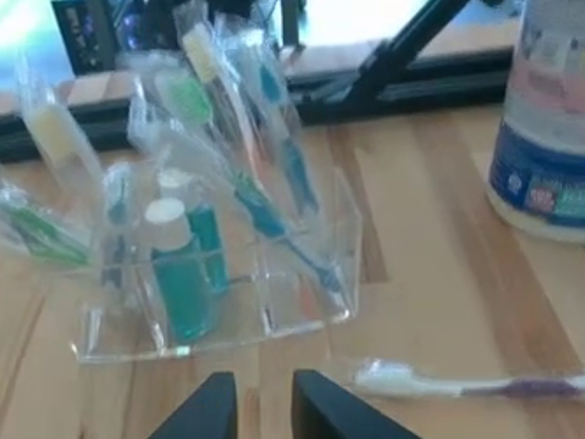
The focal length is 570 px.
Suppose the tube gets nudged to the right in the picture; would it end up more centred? yes
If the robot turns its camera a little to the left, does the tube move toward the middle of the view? yes
